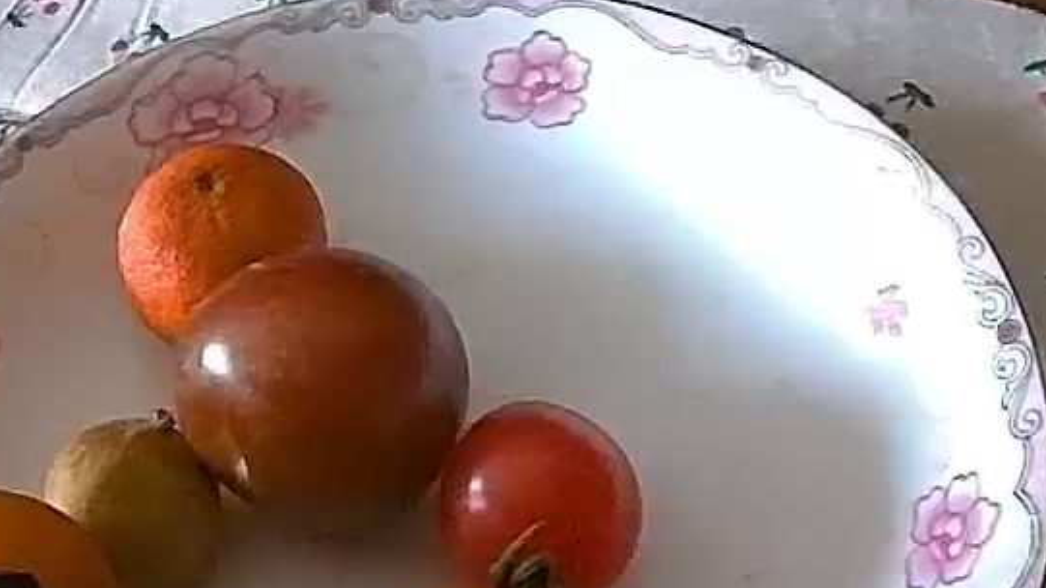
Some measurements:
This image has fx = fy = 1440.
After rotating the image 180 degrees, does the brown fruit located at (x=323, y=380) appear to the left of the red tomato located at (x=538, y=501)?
no
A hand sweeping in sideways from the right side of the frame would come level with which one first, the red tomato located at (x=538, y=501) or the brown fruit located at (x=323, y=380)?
the red tomato
